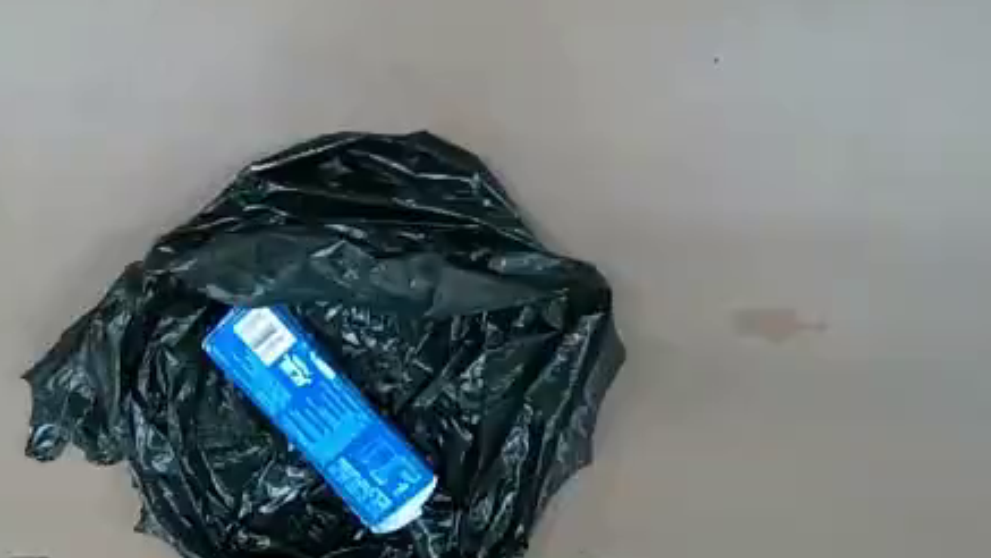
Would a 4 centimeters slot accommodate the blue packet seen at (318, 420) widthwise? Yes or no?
no
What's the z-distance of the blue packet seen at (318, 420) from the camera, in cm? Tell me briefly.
The blue packet seen at (318, 420) appears at a camera distance of 58.3 centimeters.
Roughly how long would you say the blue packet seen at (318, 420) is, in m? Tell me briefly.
The object referred to as the blue packet seen at (318, 420) is roughly 0.190 meters long.
